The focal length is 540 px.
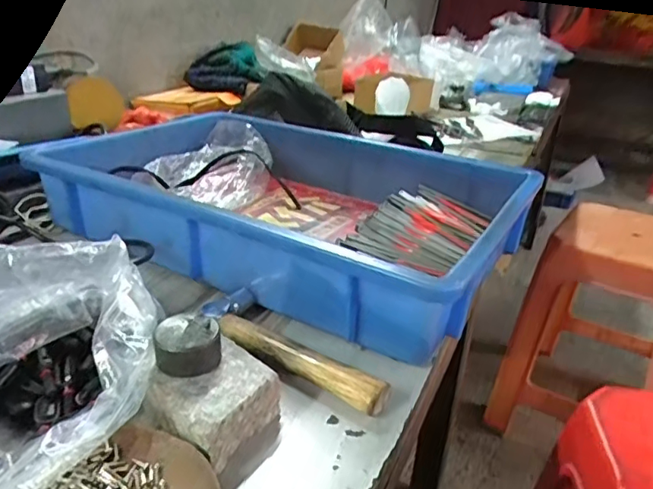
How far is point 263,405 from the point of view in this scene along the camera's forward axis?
1.009 feet

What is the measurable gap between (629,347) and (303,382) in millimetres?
1334

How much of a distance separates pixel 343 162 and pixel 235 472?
0.43 metres

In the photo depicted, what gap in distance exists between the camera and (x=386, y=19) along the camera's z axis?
4.394 ft

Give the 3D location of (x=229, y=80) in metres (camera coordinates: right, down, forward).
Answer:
(-0.166, -0.280, 0.918)

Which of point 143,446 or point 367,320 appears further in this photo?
point 367,320

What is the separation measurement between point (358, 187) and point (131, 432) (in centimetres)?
43.4

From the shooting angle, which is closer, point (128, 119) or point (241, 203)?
point (241, 203)

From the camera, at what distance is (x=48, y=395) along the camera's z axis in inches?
12.11

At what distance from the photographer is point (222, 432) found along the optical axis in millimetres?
280

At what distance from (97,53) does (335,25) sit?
0.59 meters

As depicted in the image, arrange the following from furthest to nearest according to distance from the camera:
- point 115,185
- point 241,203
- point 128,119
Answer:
1. point 128,119
2. point 241,203
3. point 115,185

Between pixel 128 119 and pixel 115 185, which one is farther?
pixel 128 119

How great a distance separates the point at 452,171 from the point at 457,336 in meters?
0.24

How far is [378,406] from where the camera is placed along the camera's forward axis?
0.33 m

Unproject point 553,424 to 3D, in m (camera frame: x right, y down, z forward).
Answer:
(0.481, 0.382, 1.137)

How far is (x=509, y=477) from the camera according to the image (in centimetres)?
101.0

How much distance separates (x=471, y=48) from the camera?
55.42 inches

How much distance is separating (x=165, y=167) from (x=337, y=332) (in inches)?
12.91

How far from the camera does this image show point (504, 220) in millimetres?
419

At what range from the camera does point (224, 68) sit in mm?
925

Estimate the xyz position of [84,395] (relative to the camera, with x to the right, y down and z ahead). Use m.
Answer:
(-0.140, 0.087, 0.310)

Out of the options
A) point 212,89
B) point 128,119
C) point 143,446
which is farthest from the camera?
point 212,89
